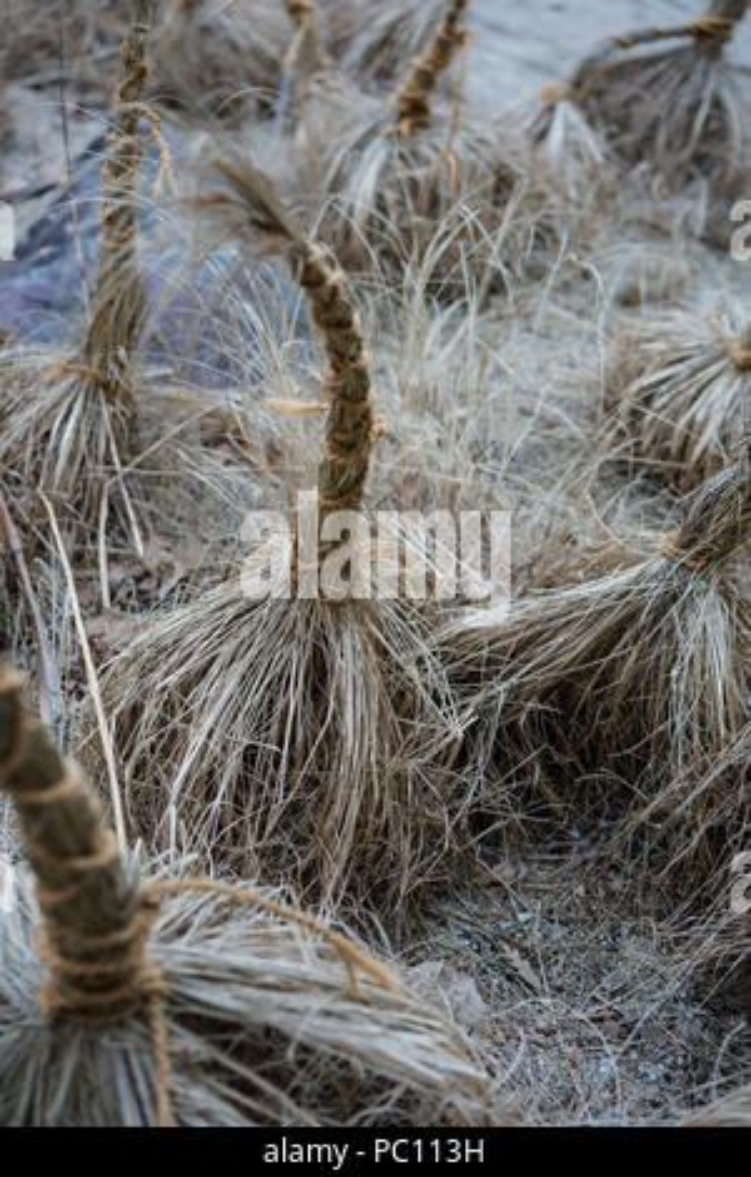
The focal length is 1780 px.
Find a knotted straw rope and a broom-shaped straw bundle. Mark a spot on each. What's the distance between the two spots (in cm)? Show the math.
Knotted straw rope: pixel (341, 384), depth ≈ 189.3 cm
Broom-shaped straw bundle: pixel (299, 672), depth ≈ 216.9 cm
Gap across the image ≈ 32.4 cm
Depth gap = 216.9 - 189.3 = 27.6 cm
Total distance = √(gap across the image² + depth gap²) = √(32.4² + 27.6²) = 42.6 cm
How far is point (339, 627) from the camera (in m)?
2.17
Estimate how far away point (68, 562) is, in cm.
253.4
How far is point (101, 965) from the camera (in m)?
1.63
